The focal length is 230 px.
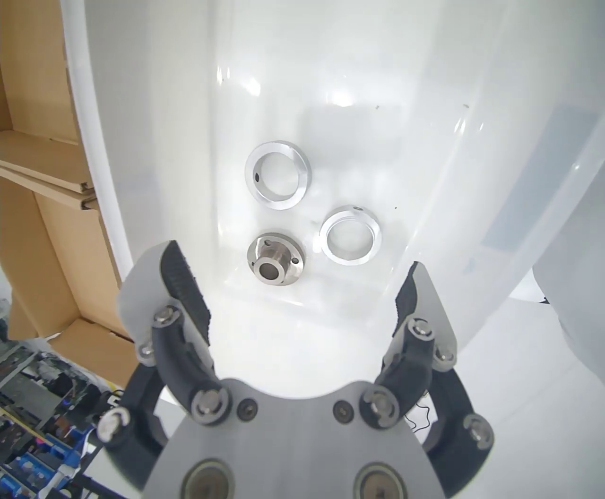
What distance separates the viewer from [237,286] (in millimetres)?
255

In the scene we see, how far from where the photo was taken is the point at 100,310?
1.171 ft

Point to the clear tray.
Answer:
(491, 156)

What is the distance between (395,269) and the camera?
0.198 m

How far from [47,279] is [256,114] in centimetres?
40.6

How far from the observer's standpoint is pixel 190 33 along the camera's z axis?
148mm

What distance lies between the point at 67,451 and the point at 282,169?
13.520 feet

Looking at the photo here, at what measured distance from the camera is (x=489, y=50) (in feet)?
0.378

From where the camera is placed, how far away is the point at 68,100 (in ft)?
0.623

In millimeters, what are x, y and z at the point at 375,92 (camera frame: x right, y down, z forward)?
(52, -103, 141)

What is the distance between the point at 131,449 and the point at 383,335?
0.230 metres

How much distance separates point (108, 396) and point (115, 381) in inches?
134.69

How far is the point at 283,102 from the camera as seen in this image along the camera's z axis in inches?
6.18

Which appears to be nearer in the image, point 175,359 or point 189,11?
point 175,359

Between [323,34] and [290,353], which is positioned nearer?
[323,34]

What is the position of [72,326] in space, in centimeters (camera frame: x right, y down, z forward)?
(-39.1, 13.0, 37.2)

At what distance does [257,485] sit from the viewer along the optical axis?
0.145ft

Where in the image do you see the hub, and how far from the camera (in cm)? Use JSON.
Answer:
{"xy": [274, 265], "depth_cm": 19.7}
